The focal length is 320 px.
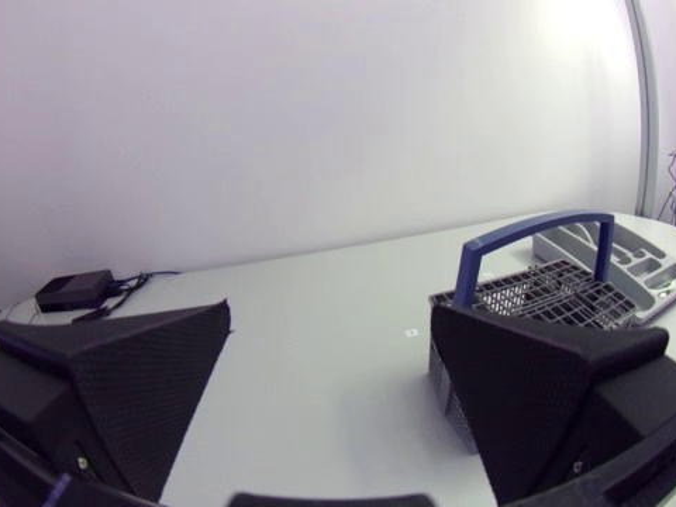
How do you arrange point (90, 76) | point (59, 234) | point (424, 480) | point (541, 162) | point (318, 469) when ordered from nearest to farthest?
point (424, 480), point (318, 469), point (90, 76), point (59, 234), point (541, 162)

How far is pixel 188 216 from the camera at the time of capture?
2.336ft

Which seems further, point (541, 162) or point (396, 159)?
point (541, 162)

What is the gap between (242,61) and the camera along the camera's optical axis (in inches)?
23.49

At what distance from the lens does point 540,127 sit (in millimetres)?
775

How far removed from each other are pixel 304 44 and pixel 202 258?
1.891 ft

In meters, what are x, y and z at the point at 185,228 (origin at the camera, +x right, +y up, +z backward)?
(-0.376, 0.056, -0.723)

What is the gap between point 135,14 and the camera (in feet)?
1.60

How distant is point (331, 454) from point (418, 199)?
2.135 feet

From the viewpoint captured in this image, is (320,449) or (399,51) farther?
(399,51)

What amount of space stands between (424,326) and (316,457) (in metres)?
0.27

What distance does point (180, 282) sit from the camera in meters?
0.71

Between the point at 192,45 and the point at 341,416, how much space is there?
0.77 meters

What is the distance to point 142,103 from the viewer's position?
586mm

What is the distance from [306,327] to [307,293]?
0.11m

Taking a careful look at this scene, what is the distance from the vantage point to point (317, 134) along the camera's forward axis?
0.69m

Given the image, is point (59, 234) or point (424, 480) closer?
point (424, 480)

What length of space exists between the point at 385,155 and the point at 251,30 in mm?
439

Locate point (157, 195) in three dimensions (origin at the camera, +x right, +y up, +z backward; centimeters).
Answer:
(-43.9, 13.6, -67.7)

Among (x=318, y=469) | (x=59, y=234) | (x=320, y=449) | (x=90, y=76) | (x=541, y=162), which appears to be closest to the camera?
(x=318, y=469)

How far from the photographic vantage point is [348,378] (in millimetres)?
401

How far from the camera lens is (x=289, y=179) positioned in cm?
72.2

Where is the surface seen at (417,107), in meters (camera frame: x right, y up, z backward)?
(0.196, 0.352, -0.703)
